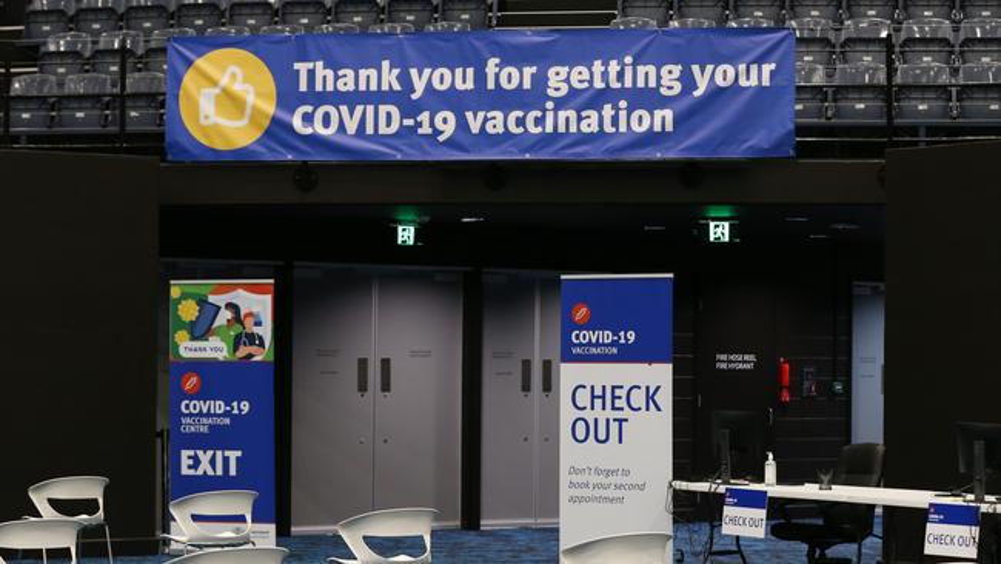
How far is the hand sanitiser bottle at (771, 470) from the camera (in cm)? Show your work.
Opposite edges: (770, 451), (770, 486)
Physical size: about 22.2 cm
Size in pixels = 486 - 451 = 35 px
Focal length: about 1560 px
Depth = focal length * physical size / size in pixels = 1560 * 22.2 / 35 = 989.5 cm
